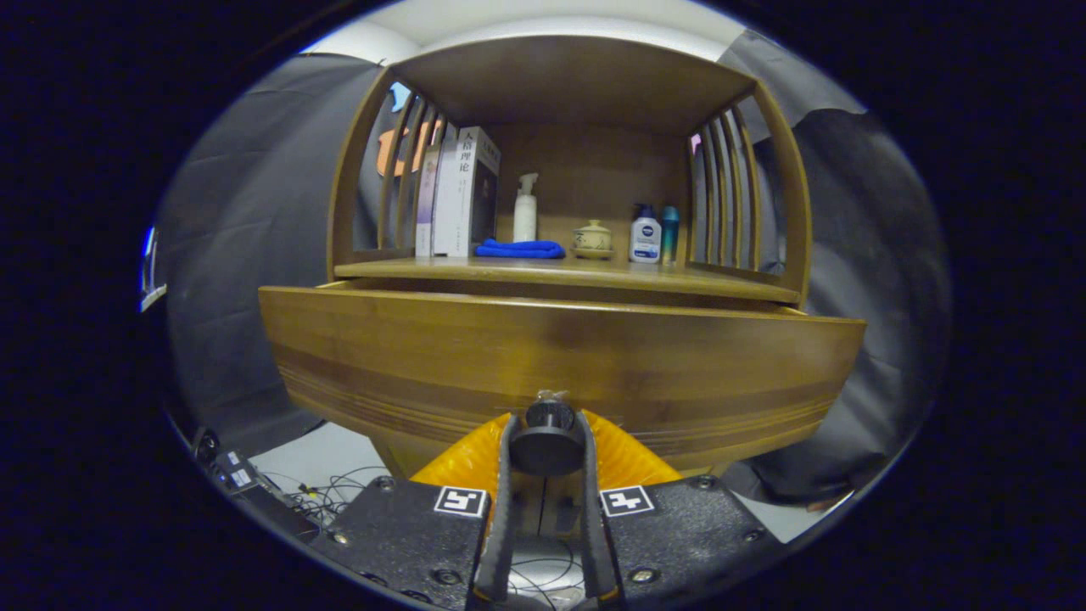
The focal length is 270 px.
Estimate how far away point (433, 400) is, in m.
0.148
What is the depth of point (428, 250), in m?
0.429
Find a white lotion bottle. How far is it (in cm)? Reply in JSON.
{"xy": [526, 200], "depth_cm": 50.1}
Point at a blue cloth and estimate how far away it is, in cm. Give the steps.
Location: (540, 249)
Edge pixels: (477, 247), (563, 250)
Size in the image = √((563 − 477)² + (250 − 247)²) = 86 px
True size ≈ 14.1 cm
Distance from the camera = focal length × true size ÷ size in the image = 270 × 14.1 ÷ 86 = 44.3 cm
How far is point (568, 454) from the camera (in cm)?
10.2
